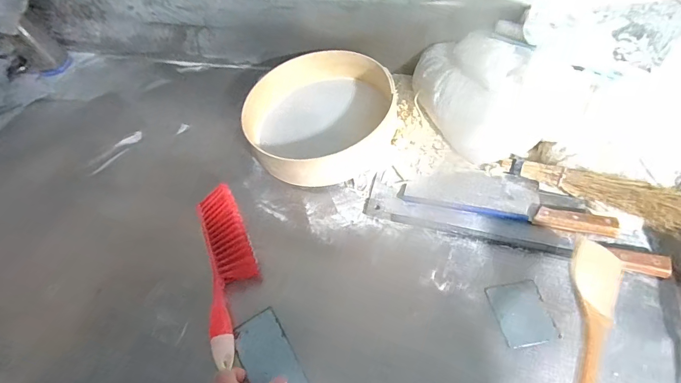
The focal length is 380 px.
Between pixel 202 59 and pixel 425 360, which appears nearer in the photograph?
pixel 425 360

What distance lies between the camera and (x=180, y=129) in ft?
2.788

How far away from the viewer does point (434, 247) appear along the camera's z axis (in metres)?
0.612

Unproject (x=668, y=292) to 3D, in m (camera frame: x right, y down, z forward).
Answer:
(0.475, 0.146, 0.544)

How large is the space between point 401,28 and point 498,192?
0.380m

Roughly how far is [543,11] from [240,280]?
0.654 m

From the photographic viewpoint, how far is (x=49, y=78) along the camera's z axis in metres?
1.009

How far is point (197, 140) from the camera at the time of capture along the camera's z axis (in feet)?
2.745

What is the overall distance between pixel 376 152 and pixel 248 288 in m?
0.331

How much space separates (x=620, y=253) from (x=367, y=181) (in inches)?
16.03

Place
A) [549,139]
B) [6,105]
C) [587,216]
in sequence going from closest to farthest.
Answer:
[587,216] → [549,139] → [6,105]

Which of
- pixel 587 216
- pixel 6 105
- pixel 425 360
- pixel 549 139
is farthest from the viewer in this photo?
pixel 6 105

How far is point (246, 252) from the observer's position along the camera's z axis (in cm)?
61.4

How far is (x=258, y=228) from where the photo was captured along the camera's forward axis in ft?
2.209

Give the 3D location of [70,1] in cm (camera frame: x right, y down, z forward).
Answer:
(-67.6, -47.5, 94.0)

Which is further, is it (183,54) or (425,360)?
(183,54)

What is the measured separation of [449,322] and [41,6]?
1.181 m

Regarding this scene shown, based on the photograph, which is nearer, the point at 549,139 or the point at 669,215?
the point at 669,215

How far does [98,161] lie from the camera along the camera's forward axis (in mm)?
812

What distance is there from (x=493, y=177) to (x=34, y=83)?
1.173 meters

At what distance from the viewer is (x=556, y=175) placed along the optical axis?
24.43 inches

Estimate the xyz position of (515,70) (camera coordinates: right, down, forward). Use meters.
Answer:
(0.299, -0.207, 0.644)

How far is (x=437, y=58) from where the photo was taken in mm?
742
